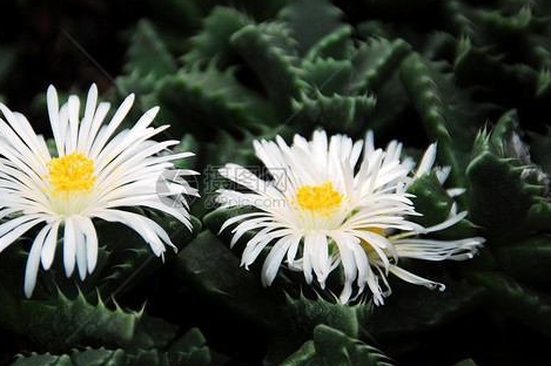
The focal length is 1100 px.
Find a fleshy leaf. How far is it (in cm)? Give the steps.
Position in the image: (442, 113)
Endpoints: (414, 54), (465, 184)
Apparent span = √((465 − 414)² + (184 − 54)²) = 140 px
Actual span ≈ 3.3 cm
Depth = focal length × actual span / apparent span = 1100 × 3.3 / 140 = 25.9 cm
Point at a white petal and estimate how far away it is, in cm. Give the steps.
Position in the image: (69, 246)
Endpoints: (68, 277), (69, 217)
Apparent span = √((69 − 68)² + (277 − 217)²) = 60 px
Actual span ≈ 1.1 cm
Depth = focal length × actual span / apparent span = 1100 × 1.1 / 60 = 20.2 cm
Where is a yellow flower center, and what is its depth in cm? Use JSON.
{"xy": [71, 175], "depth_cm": 22.6}
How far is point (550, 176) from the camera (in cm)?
25.2
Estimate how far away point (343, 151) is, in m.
0.244
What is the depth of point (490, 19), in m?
0.277
